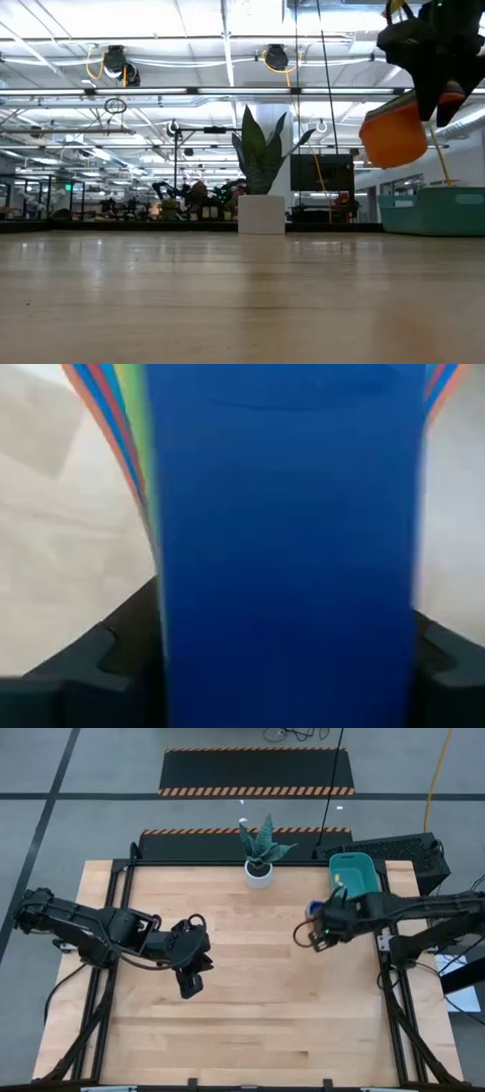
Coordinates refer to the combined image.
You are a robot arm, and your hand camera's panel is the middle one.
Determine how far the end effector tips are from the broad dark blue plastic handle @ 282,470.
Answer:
Roughly 5.5 cm
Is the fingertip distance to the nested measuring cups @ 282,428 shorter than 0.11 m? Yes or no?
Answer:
Yes
